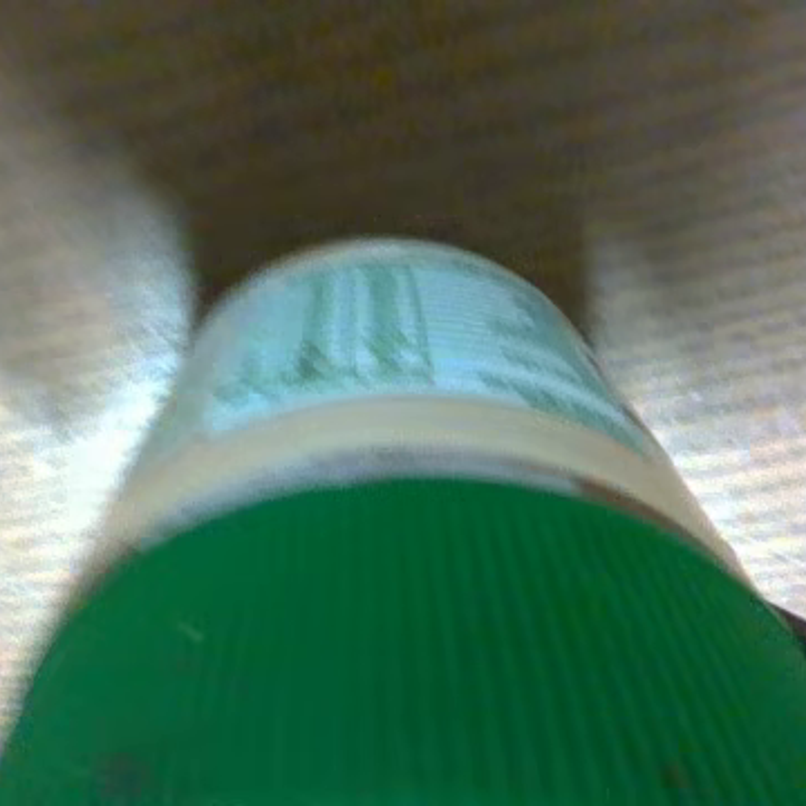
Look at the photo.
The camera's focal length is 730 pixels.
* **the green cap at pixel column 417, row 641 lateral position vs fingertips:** Right: 0.3 inches.
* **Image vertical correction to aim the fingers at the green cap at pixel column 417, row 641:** Up.
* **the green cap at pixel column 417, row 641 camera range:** 1.8 inches.
